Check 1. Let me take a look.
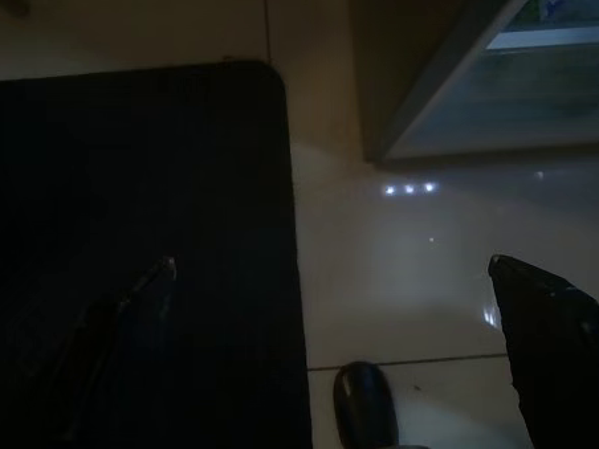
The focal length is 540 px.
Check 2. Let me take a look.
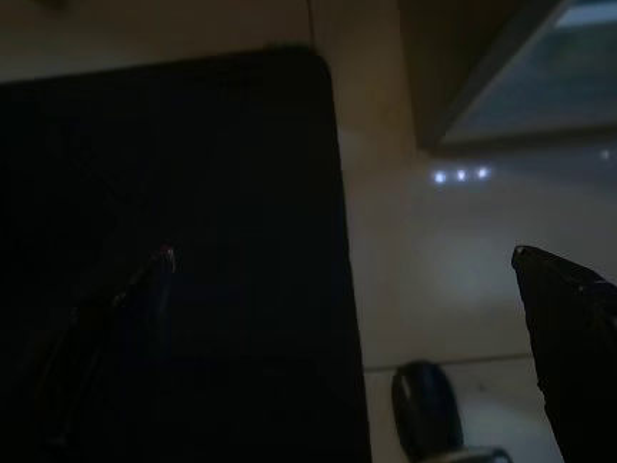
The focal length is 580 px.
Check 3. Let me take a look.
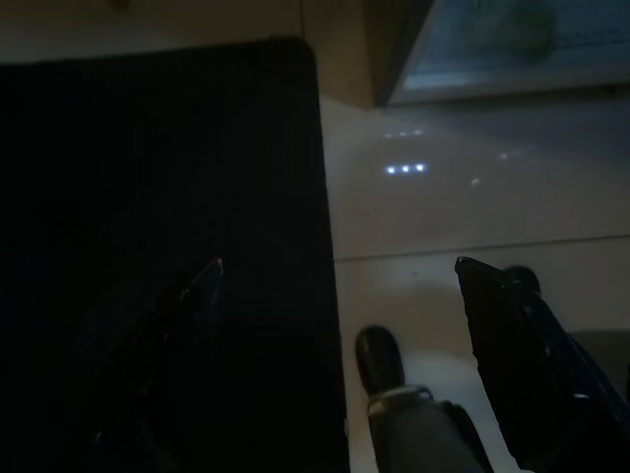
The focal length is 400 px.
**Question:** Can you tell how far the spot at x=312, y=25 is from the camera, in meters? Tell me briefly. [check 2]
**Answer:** Approximately 0.681 m.

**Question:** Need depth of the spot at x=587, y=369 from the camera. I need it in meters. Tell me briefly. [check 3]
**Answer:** Depth: 0.069 m.

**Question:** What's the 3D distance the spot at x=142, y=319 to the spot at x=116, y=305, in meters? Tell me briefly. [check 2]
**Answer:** About 0.008 m.

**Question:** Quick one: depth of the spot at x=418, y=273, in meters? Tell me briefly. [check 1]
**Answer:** Approximately 0.633 m.

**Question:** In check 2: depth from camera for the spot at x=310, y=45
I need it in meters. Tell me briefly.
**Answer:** It's roughly 0.678 m from the lens.

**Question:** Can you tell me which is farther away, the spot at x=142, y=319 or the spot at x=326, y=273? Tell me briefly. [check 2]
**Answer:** It would be the spot at x=326, y=273.

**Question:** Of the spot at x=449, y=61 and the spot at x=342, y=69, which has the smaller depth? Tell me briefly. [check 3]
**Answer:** The spot at x=449, y=61 is nearer the lens.

